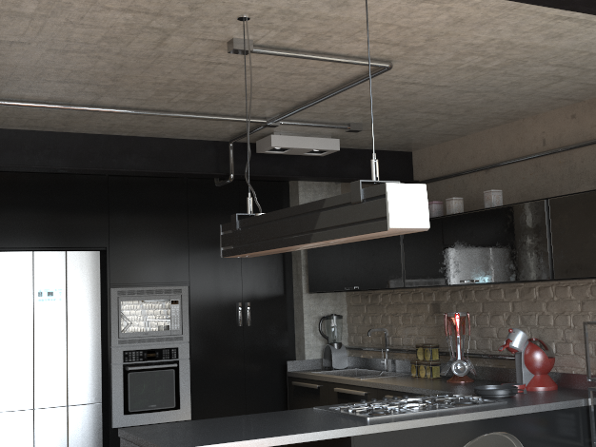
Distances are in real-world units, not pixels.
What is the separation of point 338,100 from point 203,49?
1.12 meters

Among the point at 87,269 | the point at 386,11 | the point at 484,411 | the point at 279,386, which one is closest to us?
the point at 386,11

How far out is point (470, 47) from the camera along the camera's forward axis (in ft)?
11.4

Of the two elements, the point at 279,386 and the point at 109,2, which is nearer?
the point at 109,2

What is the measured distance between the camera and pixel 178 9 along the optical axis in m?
2.90

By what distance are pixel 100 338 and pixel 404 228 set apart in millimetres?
4301

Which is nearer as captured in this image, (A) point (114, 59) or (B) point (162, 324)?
(A) point (114, 59)

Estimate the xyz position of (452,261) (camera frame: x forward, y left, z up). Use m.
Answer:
(4.94, -0.91, -0.22)

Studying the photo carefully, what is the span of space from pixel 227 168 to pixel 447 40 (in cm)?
222

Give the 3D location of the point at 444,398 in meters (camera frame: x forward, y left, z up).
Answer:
(4.20, -0.73, -0.87)

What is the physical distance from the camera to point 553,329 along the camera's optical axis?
4744mm

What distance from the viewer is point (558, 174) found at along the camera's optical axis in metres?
4.71

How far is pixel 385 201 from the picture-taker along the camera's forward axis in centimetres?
208

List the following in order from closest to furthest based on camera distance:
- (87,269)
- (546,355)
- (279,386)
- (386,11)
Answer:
(386,11), (546,355), (87,269), (279,386)

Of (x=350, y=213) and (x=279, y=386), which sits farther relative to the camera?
(x=279, y=386)

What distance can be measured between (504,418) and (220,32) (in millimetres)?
2178

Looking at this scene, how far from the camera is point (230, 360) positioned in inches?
252

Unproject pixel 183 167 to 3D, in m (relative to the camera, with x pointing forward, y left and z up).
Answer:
(5.15, 0.70, 0.34)

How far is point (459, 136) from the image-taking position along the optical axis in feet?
17.9

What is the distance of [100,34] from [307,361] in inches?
154

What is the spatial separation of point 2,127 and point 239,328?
2.54m

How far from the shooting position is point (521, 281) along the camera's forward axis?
4442mm

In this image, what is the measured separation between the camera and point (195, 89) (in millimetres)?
3995
